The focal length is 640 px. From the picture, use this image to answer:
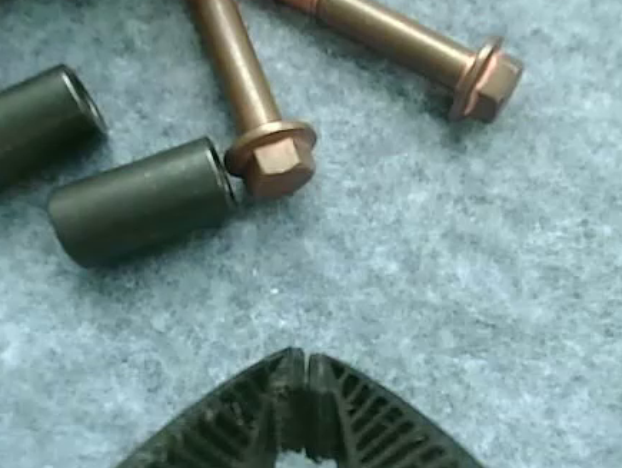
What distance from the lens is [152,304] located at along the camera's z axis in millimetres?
142

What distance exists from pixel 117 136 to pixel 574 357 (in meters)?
0.112

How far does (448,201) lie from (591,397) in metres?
0.052

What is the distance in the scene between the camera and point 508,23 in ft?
0.493

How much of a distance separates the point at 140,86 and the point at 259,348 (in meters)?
0.066

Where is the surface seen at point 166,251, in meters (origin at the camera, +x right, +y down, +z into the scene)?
(-0.032, 0.004, 0.144)

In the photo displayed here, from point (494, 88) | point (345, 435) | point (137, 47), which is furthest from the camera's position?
point (137, 47)

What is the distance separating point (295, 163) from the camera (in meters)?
0.132

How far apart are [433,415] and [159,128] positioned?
0.088 m

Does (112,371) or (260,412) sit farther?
(112,371)

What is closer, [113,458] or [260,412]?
[260,412]

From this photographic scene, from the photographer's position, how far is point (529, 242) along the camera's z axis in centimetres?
14.0

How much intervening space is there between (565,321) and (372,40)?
0.246 feet

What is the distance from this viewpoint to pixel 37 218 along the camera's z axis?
0.147 meters

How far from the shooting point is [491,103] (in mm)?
134

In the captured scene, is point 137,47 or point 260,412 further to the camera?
point 137,47

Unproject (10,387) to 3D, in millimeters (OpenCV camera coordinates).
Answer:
(-63, 32, 140)

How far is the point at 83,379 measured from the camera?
14.0 cm

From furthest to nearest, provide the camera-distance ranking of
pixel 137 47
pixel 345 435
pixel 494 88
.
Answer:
pixel 137 47 → pixel 494 88 → pixel 345 435

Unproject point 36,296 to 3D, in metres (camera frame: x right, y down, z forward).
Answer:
(-0.059, 0.014, 0.143)

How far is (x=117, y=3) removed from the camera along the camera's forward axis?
15.6cm

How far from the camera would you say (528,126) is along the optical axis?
5.72 inches
